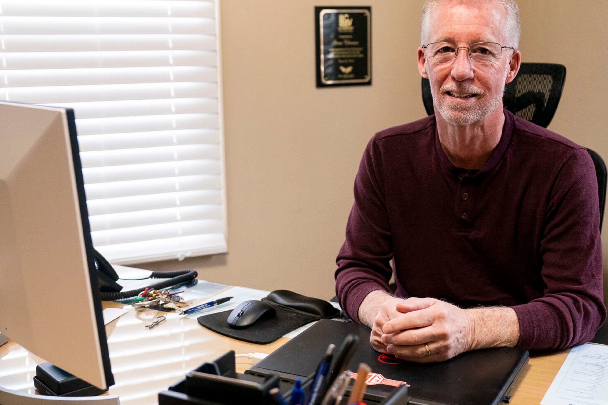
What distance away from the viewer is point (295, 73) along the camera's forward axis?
99.1 inches

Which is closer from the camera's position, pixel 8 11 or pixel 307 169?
pixel 8 11

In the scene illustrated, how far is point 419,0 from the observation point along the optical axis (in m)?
2.67

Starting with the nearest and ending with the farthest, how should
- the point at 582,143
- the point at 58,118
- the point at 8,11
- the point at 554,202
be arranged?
the point at 58,118, the point at 554,202, the point at 8,11, the point at 582,143

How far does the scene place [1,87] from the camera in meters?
2.13

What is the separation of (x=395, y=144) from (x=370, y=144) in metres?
0.07

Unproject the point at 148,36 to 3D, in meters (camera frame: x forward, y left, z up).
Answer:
(2.29, 0.54, 0.58)

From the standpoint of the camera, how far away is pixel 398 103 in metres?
2.71

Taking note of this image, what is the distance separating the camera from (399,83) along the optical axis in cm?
270

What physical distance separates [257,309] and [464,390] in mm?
530

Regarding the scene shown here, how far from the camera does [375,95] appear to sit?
2666mm

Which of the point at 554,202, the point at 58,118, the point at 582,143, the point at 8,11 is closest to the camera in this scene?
the point at 58,118

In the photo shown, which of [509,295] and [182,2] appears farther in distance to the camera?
[182,2]

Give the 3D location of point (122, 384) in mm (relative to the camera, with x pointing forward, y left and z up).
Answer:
(1140, 316, -317)

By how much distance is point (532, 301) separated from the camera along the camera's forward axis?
4.33ft

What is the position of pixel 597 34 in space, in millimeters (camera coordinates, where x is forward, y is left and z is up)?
(2398, -1081, 618)

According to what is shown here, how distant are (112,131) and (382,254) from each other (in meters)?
1.14

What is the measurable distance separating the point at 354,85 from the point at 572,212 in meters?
1.37

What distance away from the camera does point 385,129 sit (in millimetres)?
1994

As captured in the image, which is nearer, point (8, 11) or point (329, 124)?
point (8, 11)

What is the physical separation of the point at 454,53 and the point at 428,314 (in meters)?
0.66

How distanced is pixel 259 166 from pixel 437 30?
115 cm

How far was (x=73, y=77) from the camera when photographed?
2.19m
